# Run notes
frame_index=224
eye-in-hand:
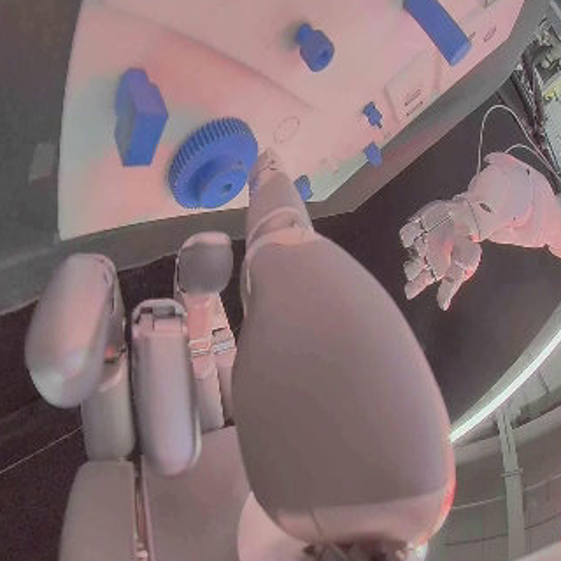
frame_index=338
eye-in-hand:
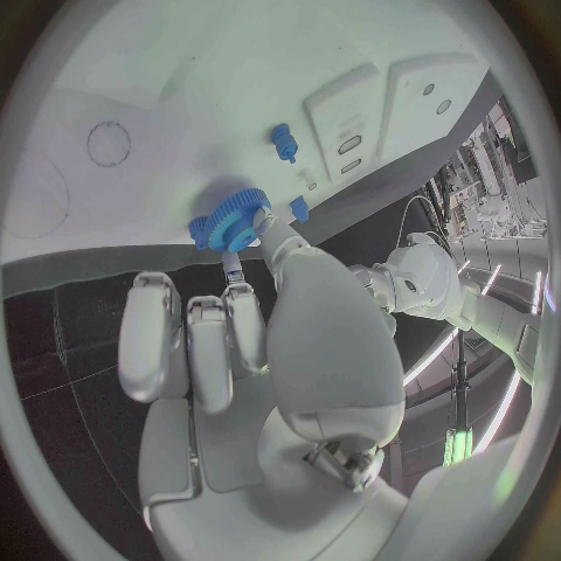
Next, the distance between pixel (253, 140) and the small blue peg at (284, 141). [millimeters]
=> 21
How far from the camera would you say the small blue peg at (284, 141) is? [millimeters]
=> 88
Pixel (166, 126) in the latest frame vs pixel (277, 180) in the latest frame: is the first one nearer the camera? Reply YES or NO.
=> YES
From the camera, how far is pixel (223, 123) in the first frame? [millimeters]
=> 119
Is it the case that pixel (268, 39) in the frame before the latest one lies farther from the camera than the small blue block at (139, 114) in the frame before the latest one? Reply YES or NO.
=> YES
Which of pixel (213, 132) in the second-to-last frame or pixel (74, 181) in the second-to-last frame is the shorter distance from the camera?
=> pixel (74, 181) in the second-to-last frame
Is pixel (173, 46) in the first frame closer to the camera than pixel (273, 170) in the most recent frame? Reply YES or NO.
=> YES
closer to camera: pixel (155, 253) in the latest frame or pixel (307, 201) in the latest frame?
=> pixel (155, 253) in the latest frame
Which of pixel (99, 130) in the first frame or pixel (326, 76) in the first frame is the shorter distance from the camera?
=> pixel (99, 130) in the first frame
